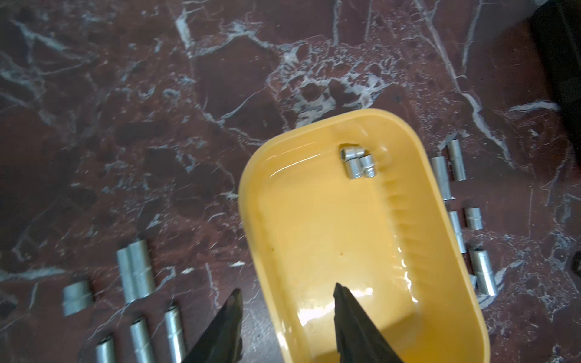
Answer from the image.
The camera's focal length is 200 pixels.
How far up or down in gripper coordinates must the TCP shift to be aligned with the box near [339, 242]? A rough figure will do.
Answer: The gripper should go 7 centimeters down.
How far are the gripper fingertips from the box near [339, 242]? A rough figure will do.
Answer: 14 centimeters in a straight line.
